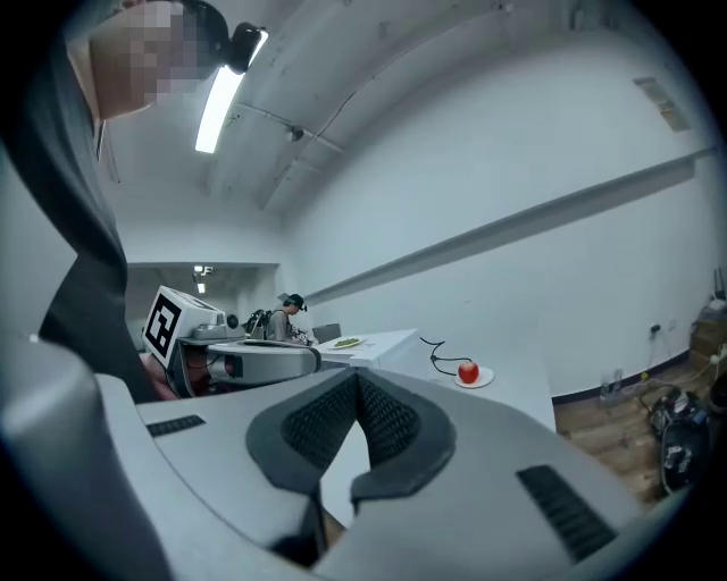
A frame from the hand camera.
What's the depth of point (382, 169) in this frame (metres)? -> about 1.52 m
Which one is more in the foreground, point (208, 313) or point (347, 134)? -> point (208, 313)
Looking at this photo, what's the depth of point (351, 166) (metres)? -> about 1.77 m
From where this photo was taken, how far away is point (275, 244) (metres)? -> about 2.79 m
For this image, determine the depth of point (256, 192). Measure in metres. -> about 2.48 m
Tell me the distance between the camera and point (310, 146). Measure in metres. -> about 1.73 m
